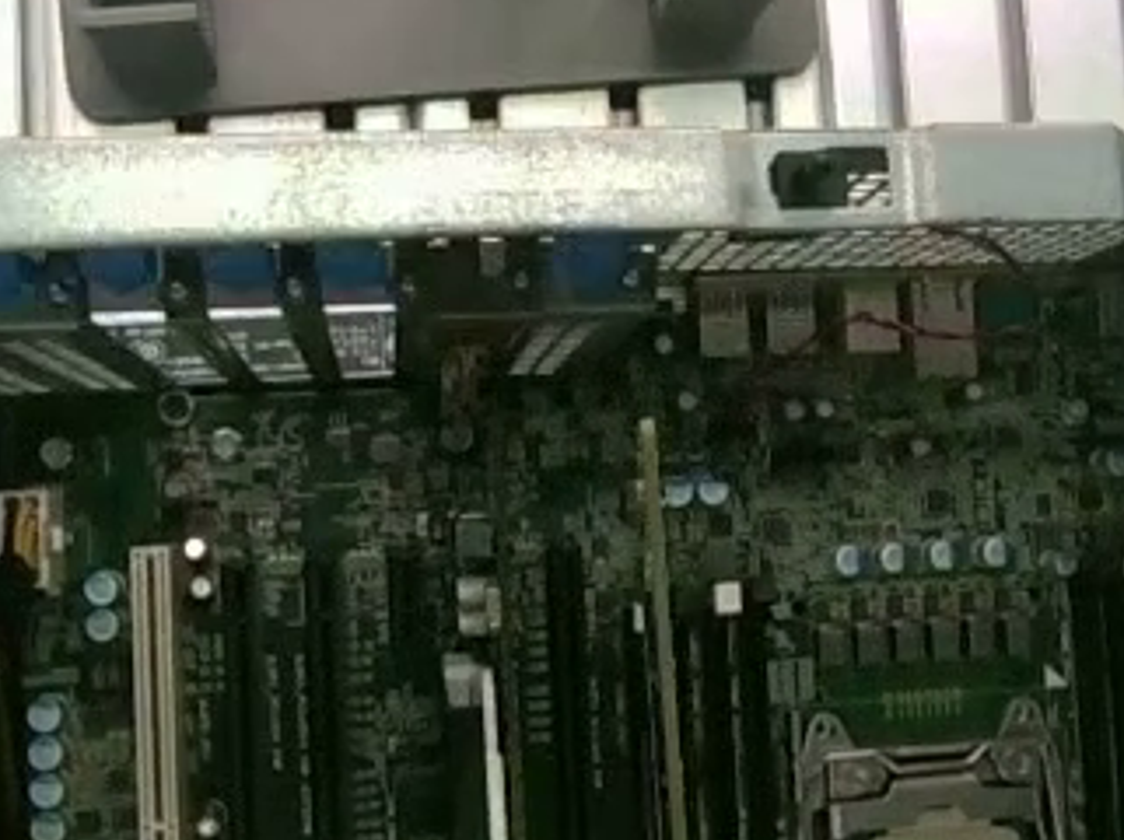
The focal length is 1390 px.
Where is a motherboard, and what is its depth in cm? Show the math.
Pixel: (365, 771)
Edge pixels: (25, 763), (1070, 659)
Apparent span = √((1070 - 25)² + (763 - 659)²) = 1050 px
True span ≈ 27.1 cm
Depth = focal length · true span / apparent span = 1390 · 27.1 / 1050 = 35.9 cm
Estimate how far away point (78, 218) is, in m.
0.203
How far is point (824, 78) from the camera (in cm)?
40.2
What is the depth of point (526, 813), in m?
0.355
